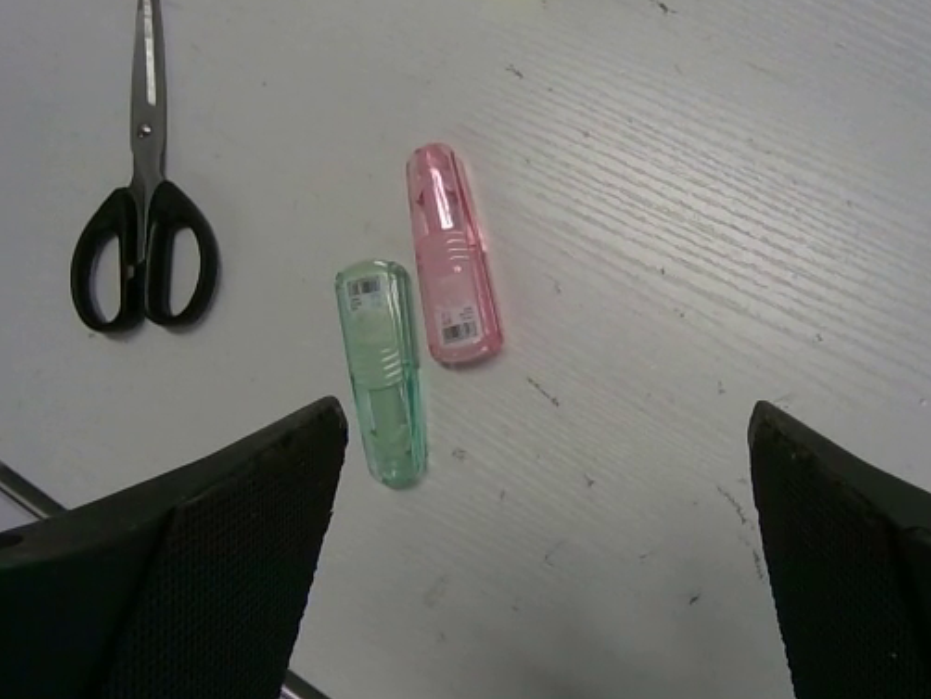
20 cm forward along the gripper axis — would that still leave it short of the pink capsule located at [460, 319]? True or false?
false
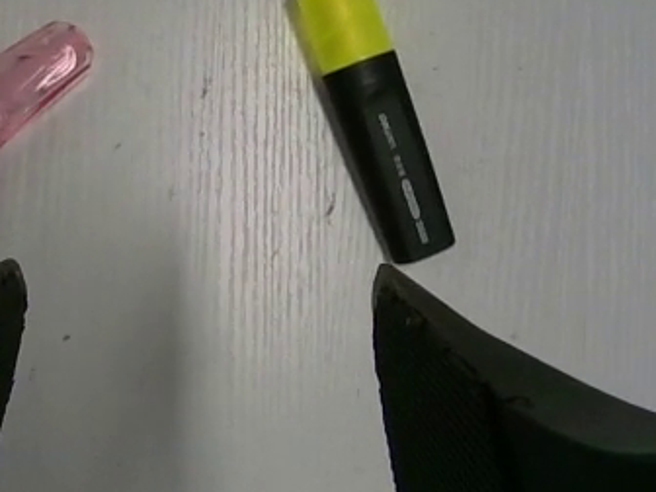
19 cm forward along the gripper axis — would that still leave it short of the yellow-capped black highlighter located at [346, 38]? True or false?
false
